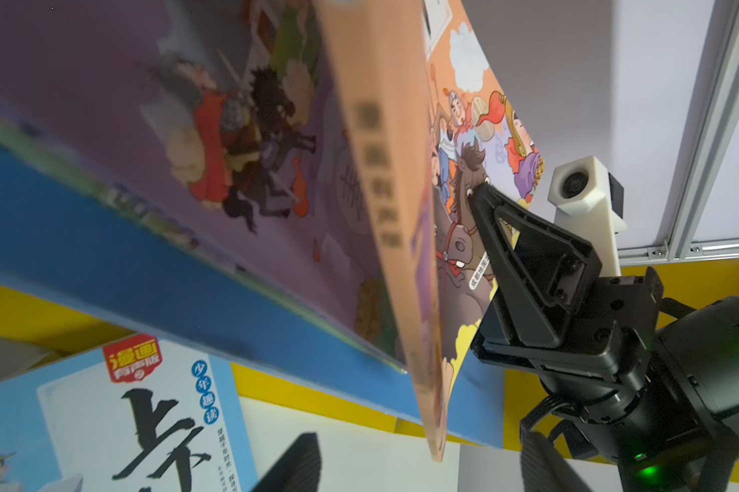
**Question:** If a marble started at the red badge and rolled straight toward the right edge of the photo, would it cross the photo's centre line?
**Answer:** Yes

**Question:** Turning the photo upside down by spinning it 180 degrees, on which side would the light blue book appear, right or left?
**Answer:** Right

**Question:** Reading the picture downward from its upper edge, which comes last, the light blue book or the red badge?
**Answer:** The light blue book

